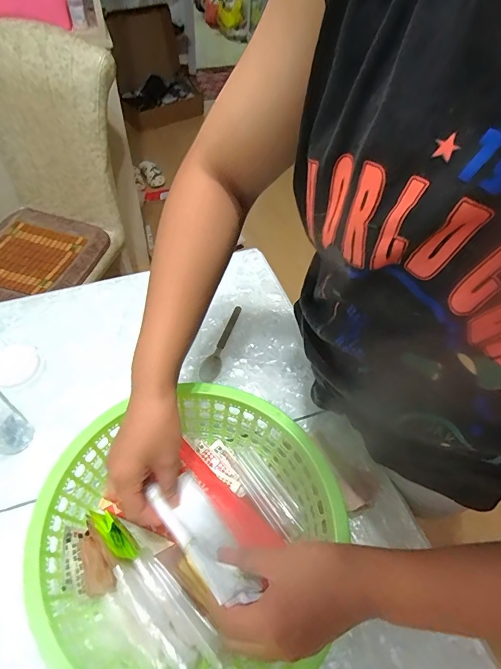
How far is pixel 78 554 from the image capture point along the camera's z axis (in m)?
0.404

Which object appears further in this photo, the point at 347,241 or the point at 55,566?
the point at 55,566

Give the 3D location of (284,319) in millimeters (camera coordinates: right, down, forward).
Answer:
(57, -26, 707)

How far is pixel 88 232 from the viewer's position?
1240 mm

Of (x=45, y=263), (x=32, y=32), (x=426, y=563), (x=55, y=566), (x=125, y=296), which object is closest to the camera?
(x=426, y=563)

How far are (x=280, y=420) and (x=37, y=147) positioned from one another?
1130mm

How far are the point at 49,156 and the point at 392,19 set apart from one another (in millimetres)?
1196

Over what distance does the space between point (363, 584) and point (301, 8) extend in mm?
407

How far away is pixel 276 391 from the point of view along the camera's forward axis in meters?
0.616

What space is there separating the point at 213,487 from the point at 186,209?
0.324 meters

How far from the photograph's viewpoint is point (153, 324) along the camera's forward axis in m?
0.375

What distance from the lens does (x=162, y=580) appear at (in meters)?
0.386

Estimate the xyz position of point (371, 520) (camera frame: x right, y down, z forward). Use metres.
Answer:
(0.154, 0.243, 0.507)

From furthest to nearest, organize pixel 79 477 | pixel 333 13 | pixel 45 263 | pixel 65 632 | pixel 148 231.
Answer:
pixel 148 231
pixel 45 263
pixel 79 477
pixel 65 632
pixel 333 13

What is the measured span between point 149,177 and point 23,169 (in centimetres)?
109.8

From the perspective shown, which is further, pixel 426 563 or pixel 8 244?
pixel 8 244

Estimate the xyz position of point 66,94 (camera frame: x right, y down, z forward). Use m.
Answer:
(-0.483, -0.621, 0.976)

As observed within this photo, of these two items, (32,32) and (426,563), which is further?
(32,32)

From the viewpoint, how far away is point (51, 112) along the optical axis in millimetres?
1015

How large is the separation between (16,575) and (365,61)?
603 mm

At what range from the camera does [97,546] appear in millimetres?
411

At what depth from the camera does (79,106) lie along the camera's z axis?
0.988m

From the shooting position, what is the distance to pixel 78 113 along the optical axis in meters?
1.003
